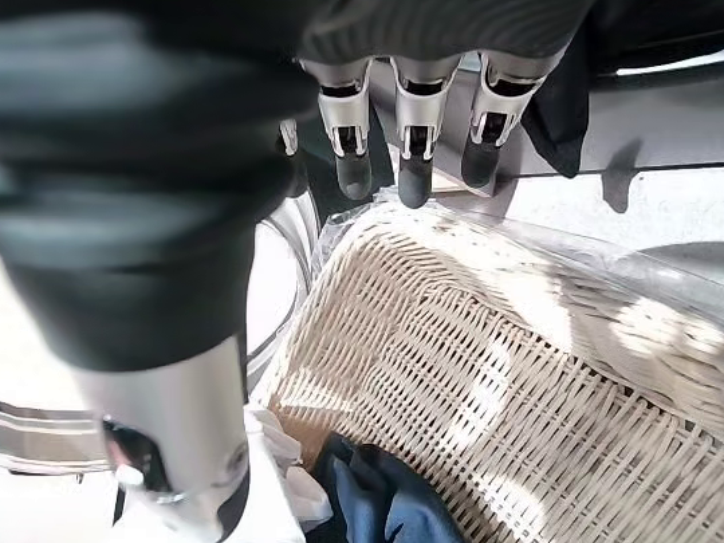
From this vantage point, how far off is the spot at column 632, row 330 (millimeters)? That's 153 mm.
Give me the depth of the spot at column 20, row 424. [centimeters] Somewhere near 29.1 cm.
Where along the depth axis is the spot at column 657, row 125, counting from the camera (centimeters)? Somewhere near 37.8 cm.
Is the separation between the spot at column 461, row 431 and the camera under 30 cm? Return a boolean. true
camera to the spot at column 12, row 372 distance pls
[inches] Depth: 11.5 in.
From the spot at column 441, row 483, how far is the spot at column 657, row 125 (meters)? Roughly 0.353 m.
